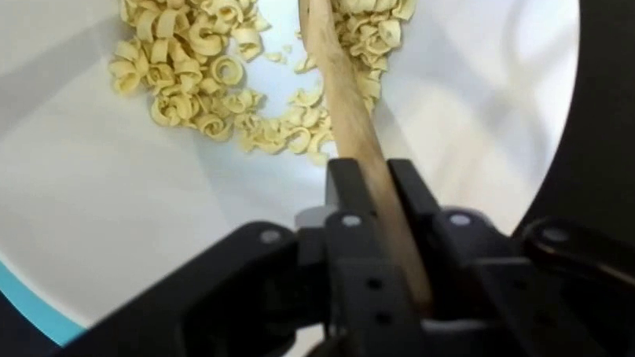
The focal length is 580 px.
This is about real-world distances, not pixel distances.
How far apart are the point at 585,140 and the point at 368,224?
34.4 centimetres

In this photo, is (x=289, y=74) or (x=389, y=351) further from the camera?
(x=289, y=74)

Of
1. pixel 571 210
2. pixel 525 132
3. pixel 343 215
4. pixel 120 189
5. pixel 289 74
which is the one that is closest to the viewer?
pixel 343 215

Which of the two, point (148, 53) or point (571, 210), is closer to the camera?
point (148, 53)

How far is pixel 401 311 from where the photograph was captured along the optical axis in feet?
0.31

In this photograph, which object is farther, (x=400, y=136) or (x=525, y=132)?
(x=400, y=136)

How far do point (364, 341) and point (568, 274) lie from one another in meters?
0.05

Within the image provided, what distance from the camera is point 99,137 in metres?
0.34

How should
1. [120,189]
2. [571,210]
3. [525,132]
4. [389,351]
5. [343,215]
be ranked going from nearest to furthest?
[389,351] → [343,215] → [525,132] → [120,189] → [571,210]

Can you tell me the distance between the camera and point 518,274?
10.5cm

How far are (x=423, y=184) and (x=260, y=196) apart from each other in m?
0.24

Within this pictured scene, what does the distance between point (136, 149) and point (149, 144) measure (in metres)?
0.01

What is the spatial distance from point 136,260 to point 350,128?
0.590ft

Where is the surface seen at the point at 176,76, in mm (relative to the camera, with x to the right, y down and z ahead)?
(-95, -68, 378)

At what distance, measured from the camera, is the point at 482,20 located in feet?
0.94

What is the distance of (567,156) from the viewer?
0.43 m

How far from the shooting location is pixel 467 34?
0.990 feet

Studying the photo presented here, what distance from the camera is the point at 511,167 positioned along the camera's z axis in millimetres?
271

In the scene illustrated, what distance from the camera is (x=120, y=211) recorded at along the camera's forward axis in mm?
325

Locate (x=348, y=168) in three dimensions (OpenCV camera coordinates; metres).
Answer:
(0.008, -0.003, 0.161)

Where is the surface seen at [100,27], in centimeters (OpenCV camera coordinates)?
(-13.2, -9.2, 33.8)

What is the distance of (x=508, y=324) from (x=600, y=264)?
0.114 ft

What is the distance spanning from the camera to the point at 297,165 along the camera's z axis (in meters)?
0.40
